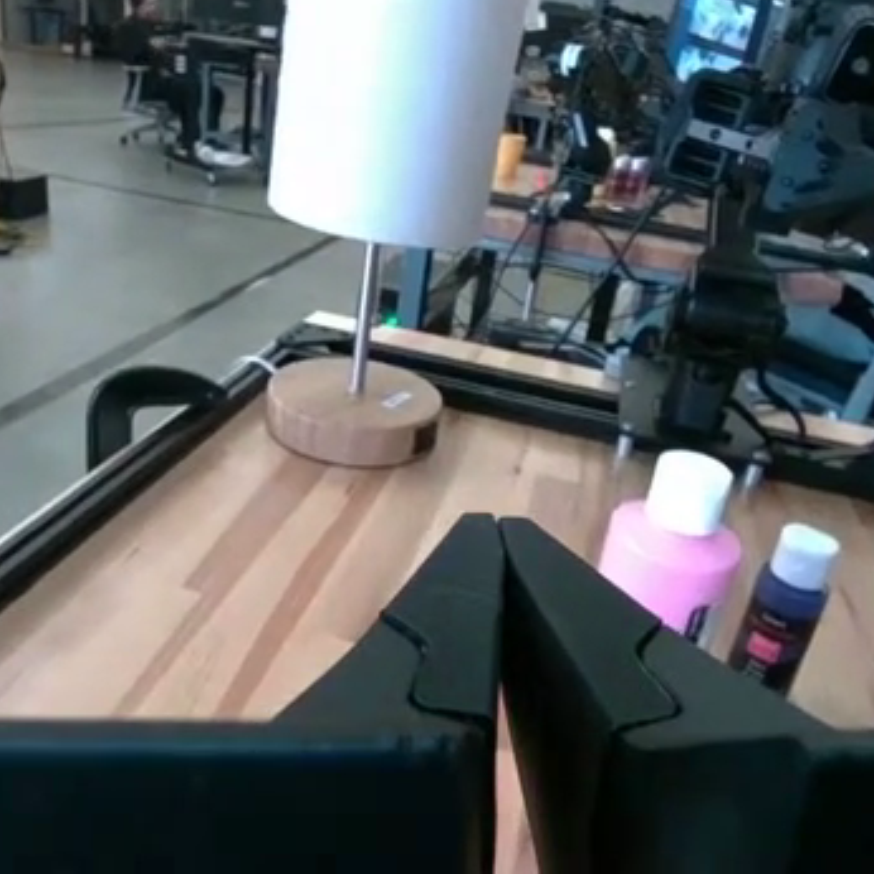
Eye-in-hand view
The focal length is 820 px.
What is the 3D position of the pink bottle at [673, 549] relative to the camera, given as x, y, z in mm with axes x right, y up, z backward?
(91, -44, -295)
